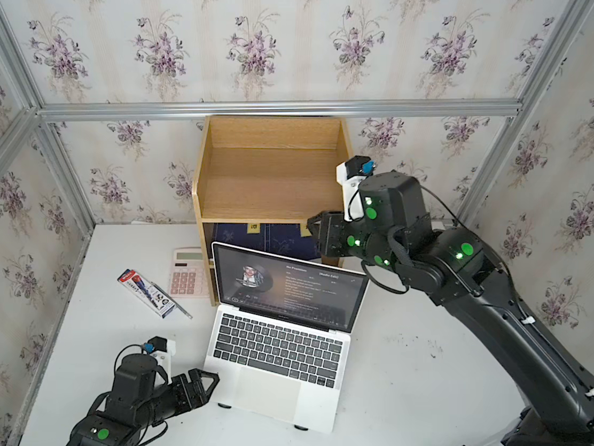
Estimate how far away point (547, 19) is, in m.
0.845
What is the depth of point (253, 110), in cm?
97.8
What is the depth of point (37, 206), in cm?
99.7
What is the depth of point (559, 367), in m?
0.408
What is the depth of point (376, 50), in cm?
89.9
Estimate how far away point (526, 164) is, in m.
0.997
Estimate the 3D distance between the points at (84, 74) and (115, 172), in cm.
28.5
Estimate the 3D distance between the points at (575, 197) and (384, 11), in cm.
58.1
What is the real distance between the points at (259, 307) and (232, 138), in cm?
40.5
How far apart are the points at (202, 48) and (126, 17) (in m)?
0.165
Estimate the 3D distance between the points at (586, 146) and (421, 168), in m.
0.387
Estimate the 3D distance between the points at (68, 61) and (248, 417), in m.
0.900
